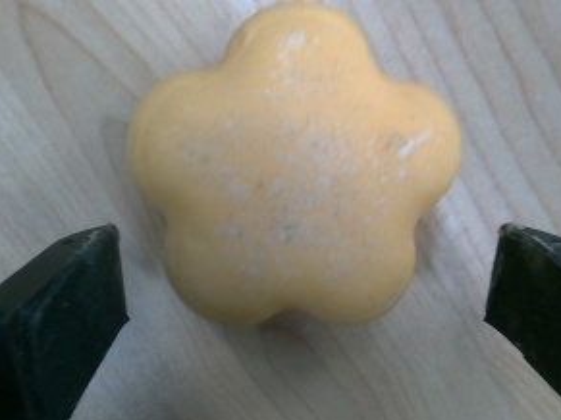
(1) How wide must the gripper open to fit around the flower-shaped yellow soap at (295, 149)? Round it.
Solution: Maybe 0.06 meters.
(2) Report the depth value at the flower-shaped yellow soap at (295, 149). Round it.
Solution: It's roughly 0.07 meters from the lens.
